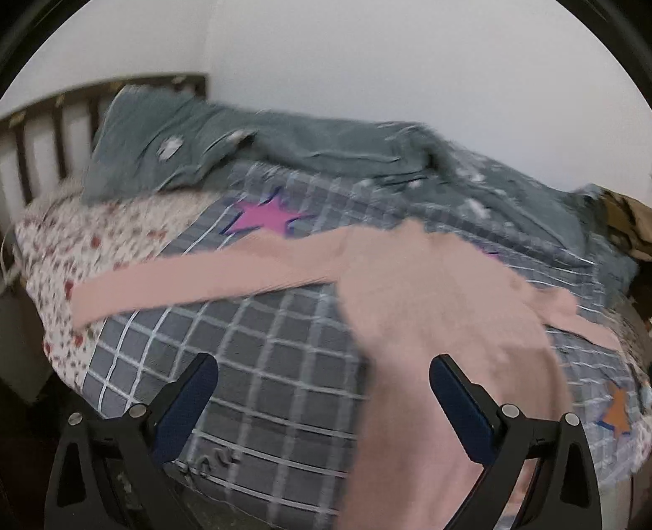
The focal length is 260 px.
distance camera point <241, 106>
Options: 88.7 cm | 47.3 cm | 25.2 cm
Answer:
88.7 cm
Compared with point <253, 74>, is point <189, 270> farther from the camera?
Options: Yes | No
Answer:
No
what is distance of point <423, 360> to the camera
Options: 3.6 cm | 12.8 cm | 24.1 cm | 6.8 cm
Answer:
24.1 cm
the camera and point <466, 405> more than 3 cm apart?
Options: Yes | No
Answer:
Yes
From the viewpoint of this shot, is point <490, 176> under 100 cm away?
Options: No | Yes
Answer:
Yes
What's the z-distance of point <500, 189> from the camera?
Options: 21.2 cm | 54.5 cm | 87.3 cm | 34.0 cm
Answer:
54.5 cm
